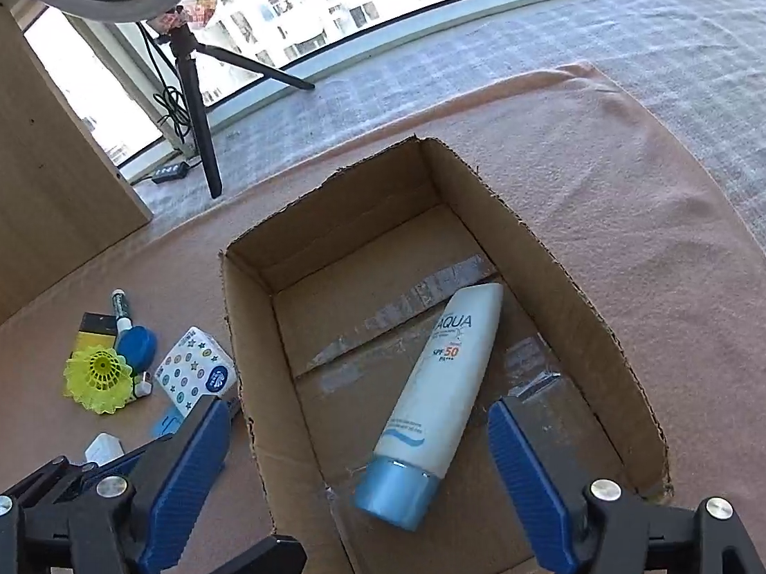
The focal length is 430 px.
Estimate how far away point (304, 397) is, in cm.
27.5
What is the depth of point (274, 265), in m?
0.32
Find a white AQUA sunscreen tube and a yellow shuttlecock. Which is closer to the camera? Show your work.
White AQUA sunscreen tube: pixel (422, 435), depth ≈ 20.5 cm
Yellow shuttlecock: pixel (99, 378), depth ≈ 34.1 cm
Compare the depths: 20.5 < 34.1
Answer: white AQUA sunscreen tube
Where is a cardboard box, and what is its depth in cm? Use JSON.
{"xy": [338, 291], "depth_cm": 31.1}
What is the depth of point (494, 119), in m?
0.35
